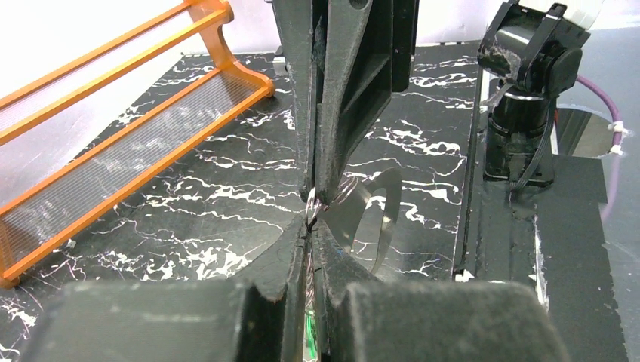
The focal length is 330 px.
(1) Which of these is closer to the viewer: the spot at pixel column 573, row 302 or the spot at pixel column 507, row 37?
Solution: The spot at pixel column 573, row 302
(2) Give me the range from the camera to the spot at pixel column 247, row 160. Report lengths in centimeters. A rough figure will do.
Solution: Roughly 50 centimeters
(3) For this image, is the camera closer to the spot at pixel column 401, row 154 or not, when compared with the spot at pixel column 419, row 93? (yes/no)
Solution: Yes
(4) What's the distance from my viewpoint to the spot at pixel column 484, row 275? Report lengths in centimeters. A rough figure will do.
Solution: Roughly 31 centimeters
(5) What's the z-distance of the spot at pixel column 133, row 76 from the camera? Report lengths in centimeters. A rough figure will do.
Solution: Roughly 75 centimeters
